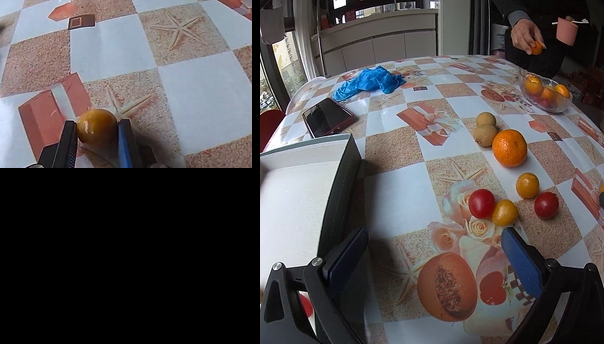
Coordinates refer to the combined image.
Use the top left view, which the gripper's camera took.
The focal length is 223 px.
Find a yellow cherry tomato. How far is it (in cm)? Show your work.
Position in the image: (96, 126)
Edge pixels: (95, 146), (98, 108)
Span in the image = sqrt((98 - 95)^2 + (146 - 108)^2) = 38 px
Actual span: about 2.0 cm
Depth = focal length * actual span / span in the image = 223 * 2.0 / 38 = 11.7 cm
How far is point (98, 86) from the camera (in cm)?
15.5
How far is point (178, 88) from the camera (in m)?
0.139
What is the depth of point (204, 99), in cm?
12.9
